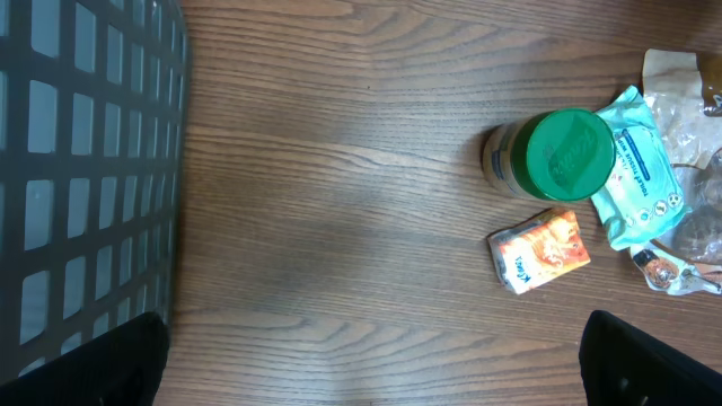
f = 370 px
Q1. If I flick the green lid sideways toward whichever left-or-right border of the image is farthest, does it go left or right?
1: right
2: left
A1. 2

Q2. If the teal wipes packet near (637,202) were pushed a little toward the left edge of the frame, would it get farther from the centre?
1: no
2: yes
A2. 1

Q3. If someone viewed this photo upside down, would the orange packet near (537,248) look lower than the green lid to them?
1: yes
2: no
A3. 2

